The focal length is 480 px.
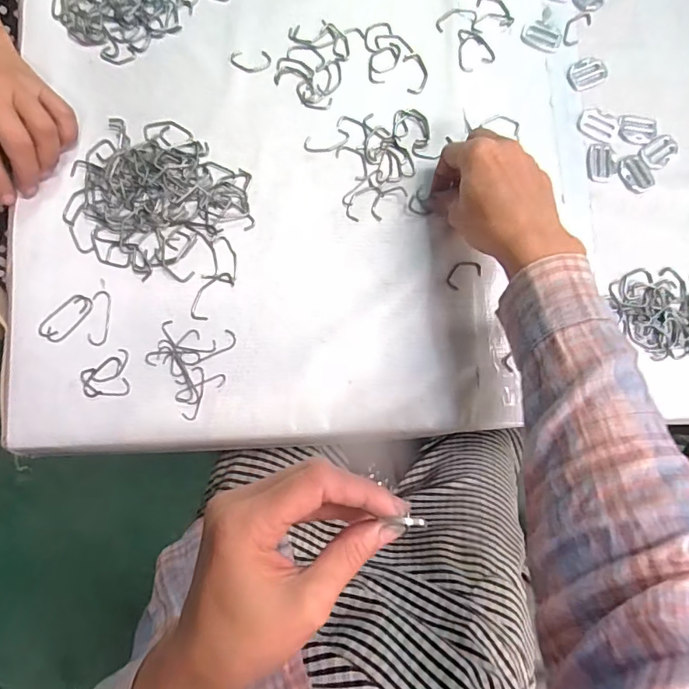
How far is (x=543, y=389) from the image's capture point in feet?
0.91

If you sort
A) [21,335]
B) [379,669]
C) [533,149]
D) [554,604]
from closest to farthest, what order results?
[554,604]
[379,669]
[21,335]
[533,149]

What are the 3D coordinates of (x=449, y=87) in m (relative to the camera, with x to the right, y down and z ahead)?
(0.091, -0.222, 0.412)

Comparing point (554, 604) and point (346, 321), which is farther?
point (346, 321)

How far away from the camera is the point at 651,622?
20.7cm

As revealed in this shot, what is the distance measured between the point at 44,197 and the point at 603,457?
435 millimetres

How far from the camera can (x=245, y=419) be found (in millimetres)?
372

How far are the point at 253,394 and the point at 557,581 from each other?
9.23 inches

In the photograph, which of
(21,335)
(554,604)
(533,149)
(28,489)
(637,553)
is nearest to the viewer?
(637,553)

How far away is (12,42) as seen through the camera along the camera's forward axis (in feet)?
1.29

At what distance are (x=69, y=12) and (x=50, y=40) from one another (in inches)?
1.14

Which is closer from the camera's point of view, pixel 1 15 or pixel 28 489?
pixel 1 15

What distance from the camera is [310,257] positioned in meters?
0.39

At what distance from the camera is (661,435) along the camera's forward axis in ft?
0.81

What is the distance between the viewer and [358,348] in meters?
0.38

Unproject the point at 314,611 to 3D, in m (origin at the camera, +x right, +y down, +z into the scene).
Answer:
(-0.013, 0.116, 0.207)

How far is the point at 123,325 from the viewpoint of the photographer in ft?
1.23

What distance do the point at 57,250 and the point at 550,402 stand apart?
1.231 ft

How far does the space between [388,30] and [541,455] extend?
373 millimetres

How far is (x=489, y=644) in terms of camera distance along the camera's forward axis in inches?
15.41

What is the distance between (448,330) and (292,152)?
0.647 feet

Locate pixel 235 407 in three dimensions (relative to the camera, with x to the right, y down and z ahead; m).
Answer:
(-0.085, 0.049, 0.370)

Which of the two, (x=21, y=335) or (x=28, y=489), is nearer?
(x=21, y=335)
